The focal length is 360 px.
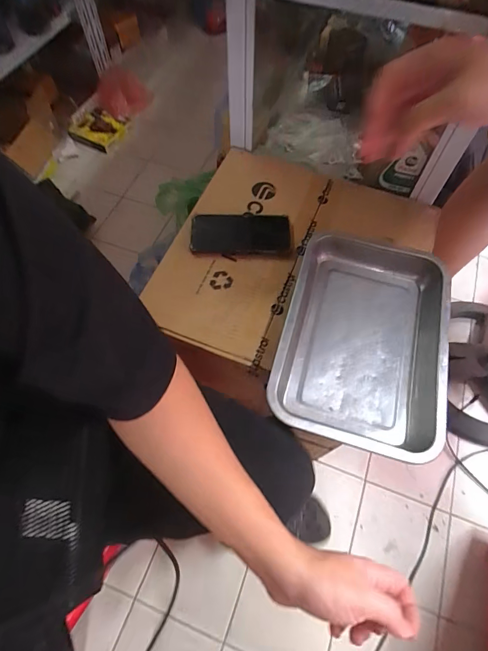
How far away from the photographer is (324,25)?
0.892 m

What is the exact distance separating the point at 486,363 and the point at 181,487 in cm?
93.2

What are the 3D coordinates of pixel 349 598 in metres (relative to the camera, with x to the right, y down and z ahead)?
(0.079, 0.205, 0.272)

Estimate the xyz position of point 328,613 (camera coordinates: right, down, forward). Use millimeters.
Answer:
(64, 217, 273)

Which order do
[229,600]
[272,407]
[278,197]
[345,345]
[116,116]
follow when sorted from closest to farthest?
1. [272,407]
2. [345,345]
3. [278,197]
4. [229,600]
5. [116,116]

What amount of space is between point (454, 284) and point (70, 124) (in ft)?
4.990

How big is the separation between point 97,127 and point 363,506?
163.7cm

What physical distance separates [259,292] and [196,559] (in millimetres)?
619

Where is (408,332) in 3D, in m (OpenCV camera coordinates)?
(0.240, 0.011, 0.528)

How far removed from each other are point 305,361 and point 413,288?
211 mm

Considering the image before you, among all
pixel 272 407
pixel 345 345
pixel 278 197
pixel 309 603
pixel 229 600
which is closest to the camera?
pixel 309 603

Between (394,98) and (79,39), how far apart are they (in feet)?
5.794

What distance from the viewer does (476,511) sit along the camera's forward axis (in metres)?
0.842

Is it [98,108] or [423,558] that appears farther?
[98,108]

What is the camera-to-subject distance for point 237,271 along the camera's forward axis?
1.873 feet

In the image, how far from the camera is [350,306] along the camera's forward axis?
1.801ft

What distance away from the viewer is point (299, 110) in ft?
2.650

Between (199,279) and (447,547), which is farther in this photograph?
(447,547)

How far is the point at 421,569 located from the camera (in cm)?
79.6

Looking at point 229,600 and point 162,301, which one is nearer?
point 162,301

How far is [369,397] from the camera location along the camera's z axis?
485 mm

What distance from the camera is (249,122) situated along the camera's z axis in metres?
0.839

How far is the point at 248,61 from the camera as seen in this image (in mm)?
666
